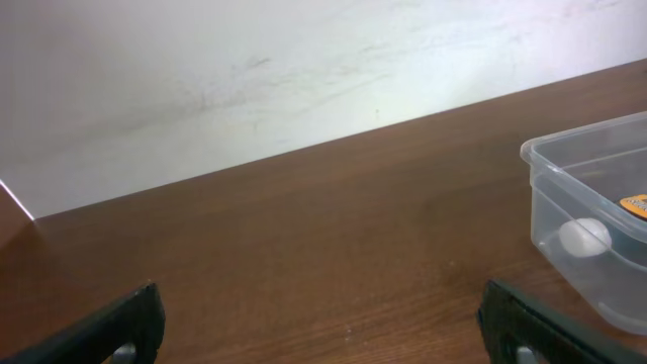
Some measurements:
Question: How far is the container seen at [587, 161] from me, looking through this camera, in millimeters? Leave out the unit.
Answer: 282

Question: lateral offset of the container from the gripper fingers, in millimeters? Leave out the unit. Use signs: + is right.
Answer: 229

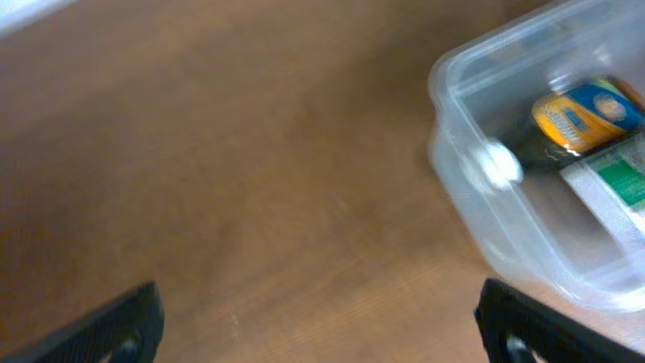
Question: How far is the container seen at [542, 238] from me, looking through this camera, in millimeters? Leave out the unit.
Answer: 145

Question: lateral offset of the container seen at [542, 238] from the gripper fingers, in millimeters? Leave out the unit. Positive means right.
Answer: 99

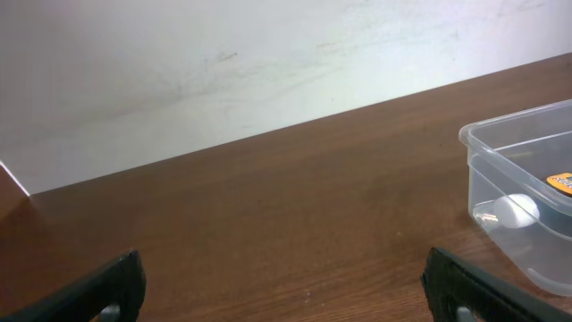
Question: How far is the container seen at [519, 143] from me, looking through this camera, in millimeters? Leave out the unit.
Answer: 283

Question: lateral offset of the container from the gripper fingers, in millimeters? Leave out the unit. Use signs: + is right.
Answer: 230

